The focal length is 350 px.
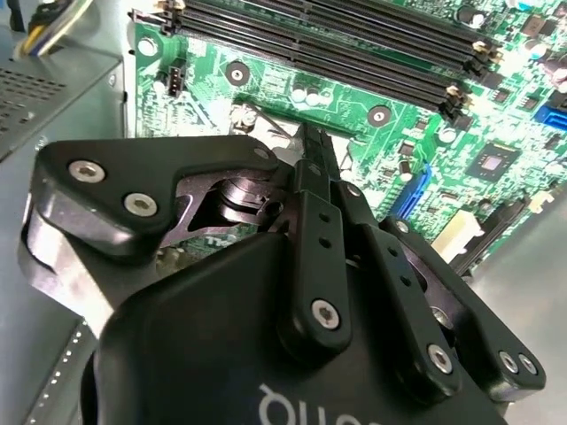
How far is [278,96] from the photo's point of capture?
17.9 cm

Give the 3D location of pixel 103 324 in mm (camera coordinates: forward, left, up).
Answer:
(67, 34, -22)

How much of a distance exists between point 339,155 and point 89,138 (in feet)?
0.42

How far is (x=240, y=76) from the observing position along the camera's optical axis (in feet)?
0.57

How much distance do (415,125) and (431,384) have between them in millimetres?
147

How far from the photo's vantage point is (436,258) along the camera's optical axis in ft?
0.40

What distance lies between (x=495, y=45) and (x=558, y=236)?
0.14 m

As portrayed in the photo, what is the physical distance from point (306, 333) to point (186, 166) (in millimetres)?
53

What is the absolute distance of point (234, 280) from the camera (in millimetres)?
75

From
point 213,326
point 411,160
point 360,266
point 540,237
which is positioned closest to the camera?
point 213,326

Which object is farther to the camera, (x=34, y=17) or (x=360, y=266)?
(x=34, y=17)

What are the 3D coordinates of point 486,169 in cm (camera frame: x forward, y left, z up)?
(19.9, -11.7, 2.4)

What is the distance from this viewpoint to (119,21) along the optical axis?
16.8cm

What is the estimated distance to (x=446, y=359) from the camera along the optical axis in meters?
0.07

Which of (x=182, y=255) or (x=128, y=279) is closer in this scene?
(x=128, y=279)

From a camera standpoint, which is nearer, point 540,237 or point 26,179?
point 26,179

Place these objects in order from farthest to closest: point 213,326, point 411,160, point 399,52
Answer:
point 411,160, point 399,52, point 213,326

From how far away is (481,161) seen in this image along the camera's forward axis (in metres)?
0.20

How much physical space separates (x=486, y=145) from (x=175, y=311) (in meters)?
0.19

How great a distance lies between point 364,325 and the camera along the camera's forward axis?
0.08 metres

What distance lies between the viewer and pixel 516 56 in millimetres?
146

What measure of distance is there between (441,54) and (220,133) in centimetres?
11.6

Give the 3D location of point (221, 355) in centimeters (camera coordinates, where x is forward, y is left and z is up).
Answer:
(6.0, 1.0, -2.5)
